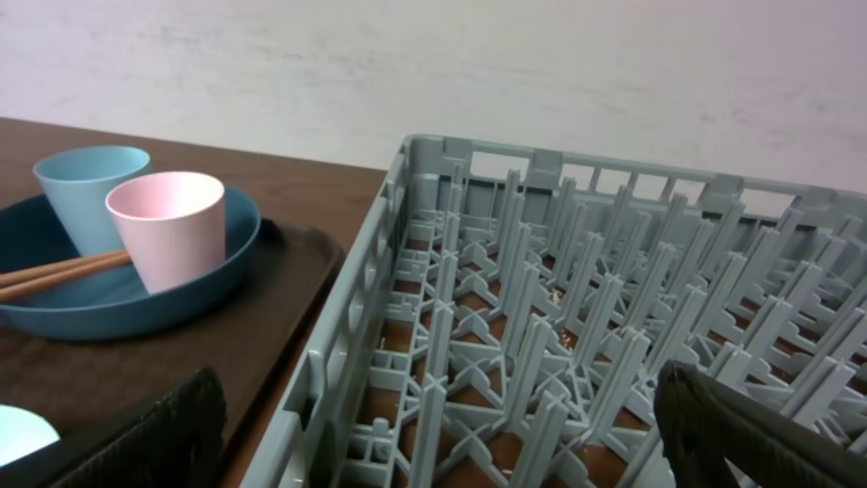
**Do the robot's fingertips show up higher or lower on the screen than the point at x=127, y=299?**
Lower.

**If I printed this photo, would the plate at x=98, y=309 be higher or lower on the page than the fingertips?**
Higher.

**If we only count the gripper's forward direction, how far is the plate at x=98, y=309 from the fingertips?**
15.3 cm.

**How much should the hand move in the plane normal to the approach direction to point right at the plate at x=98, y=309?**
20.5 cm to the left, 7.8 cm down.

